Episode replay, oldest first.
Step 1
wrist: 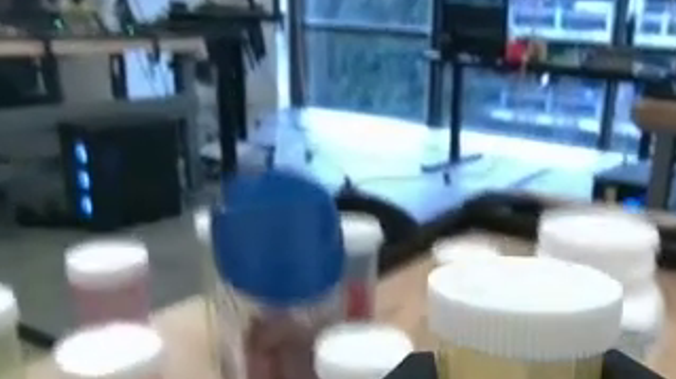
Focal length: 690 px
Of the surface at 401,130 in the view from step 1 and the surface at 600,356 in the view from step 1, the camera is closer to the surface at 600,356 in the view from step 1.
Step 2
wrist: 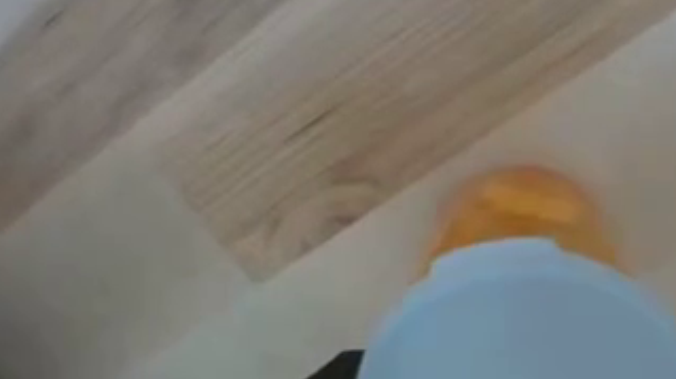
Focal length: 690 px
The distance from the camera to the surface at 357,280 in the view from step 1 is 29 cm.
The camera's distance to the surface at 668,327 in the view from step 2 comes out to 7 cm.
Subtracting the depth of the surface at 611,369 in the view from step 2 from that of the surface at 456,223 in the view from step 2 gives 6 cm.
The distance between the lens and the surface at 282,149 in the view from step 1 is 425 cm.
